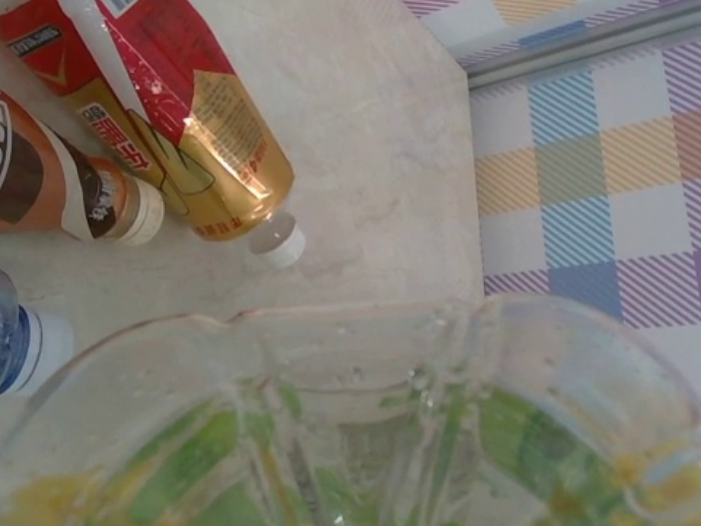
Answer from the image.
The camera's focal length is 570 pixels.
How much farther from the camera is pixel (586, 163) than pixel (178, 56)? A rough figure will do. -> 503 mm
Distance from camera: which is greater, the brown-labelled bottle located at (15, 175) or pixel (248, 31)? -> Pixel (248, 31)
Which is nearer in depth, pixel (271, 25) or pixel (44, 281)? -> Pixel (44, 281)
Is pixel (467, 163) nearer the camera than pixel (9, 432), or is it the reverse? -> Pixel (9, 432)
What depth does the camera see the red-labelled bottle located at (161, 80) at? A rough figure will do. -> 242 mm
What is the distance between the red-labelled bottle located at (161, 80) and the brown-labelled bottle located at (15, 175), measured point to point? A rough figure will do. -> 74 mm
